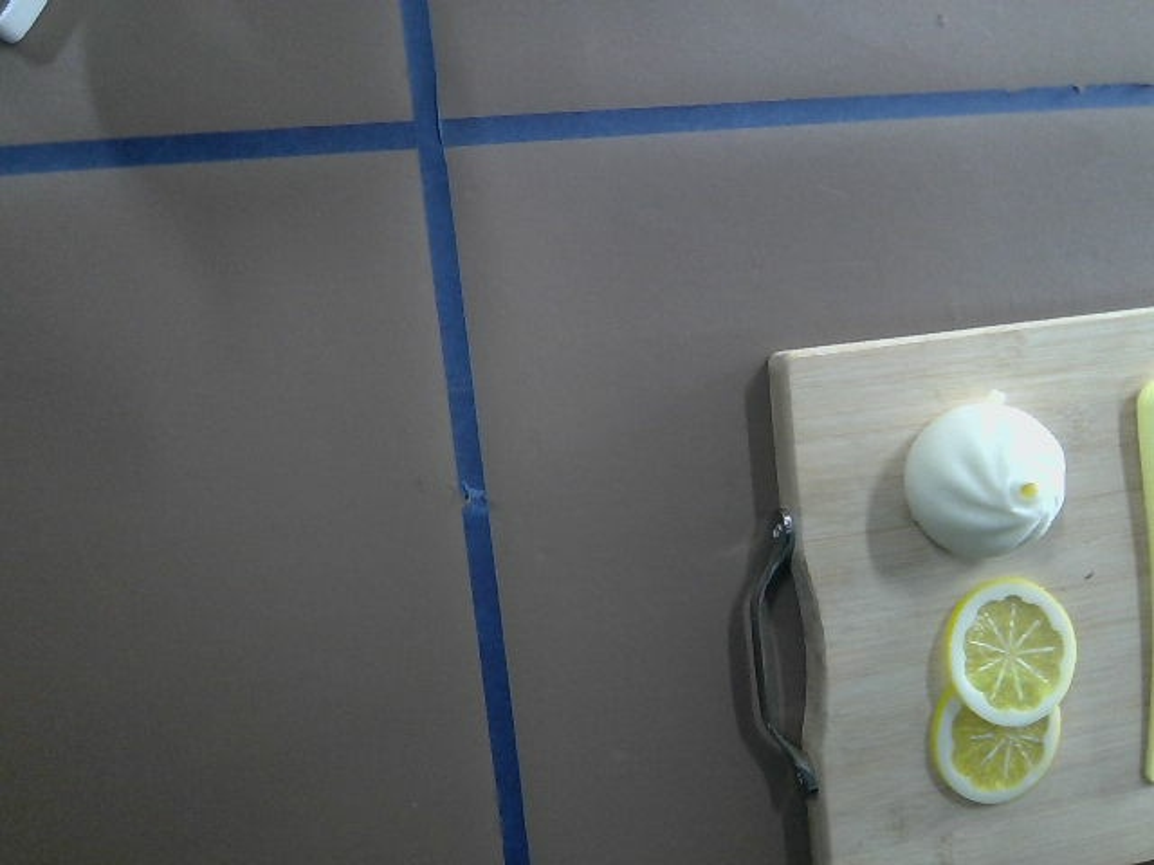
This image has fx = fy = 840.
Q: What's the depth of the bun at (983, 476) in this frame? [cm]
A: Roughly 29.8 centimeters.
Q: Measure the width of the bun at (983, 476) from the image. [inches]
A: Roughly 2.3 inches.
